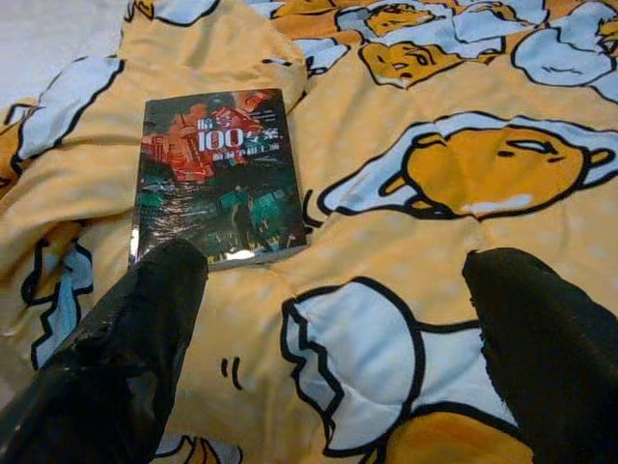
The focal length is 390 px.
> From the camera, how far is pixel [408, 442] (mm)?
219
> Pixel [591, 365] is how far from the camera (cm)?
6.1
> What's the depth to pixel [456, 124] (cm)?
36.2
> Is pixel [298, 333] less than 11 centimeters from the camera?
no
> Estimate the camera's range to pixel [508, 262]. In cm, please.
8.9
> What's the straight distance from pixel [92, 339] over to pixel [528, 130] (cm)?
37.6
